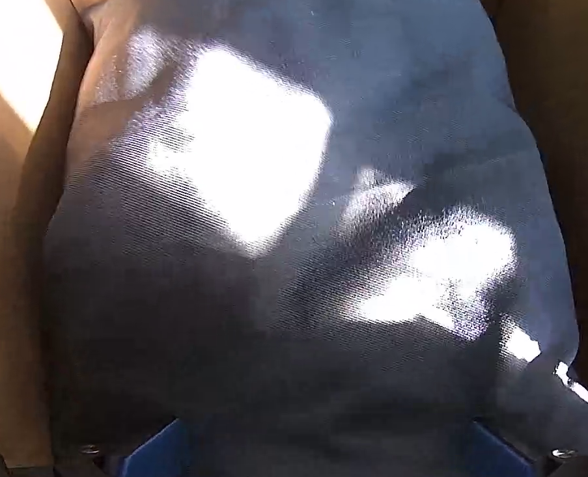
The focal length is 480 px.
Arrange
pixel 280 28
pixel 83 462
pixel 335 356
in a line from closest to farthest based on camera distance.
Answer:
1. pixel 83 462
2. pixel 335 356
3. pixel 280 28

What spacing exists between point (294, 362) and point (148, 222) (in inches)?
2.01

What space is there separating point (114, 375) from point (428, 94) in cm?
12.8

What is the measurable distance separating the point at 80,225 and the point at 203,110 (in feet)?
0.167

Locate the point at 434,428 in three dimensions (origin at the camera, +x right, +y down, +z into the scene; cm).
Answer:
(3.4, 4.6, 10.8)

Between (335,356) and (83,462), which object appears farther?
(335,356)

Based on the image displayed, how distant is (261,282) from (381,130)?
0.200 ft

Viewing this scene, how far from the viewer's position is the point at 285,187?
0.121 metres

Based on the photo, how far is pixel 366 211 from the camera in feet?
0.393

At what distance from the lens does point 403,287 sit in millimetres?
114

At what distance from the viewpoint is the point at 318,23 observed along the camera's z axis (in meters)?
0.142

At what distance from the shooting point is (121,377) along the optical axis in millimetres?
120

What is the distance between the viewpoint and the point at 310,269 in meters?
0.117

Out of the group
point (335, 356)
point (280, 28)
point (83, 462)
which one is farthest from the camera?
point (280, 28)

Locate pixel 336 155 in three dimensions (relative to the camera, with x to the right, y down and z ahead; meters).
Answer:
(0.011, -0.022, 0.123)

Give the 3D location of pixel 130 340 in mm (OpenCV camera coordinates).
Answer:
(-44, 26, 120)

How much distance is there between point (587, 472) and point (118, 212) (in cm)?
12.3

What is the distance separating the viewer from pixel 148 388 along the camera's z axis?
11.8cm

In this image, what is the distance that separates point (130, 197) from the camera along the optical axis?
0.397ft

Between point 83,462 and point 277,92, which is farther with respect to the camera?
point 277,92

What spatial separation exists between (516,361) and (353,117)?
0.085 metres

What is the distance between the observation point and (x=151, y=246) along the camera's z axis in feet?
0.390
